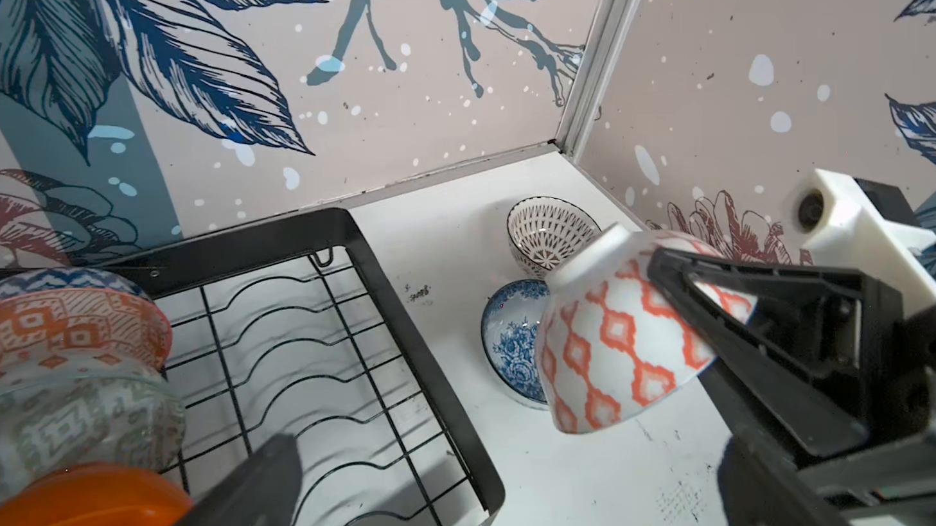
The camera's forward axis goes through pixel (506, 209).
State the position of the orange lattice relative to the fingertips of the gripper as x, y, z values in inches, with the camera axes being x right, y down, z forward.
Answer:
(1.8, 0.0, 3.0)
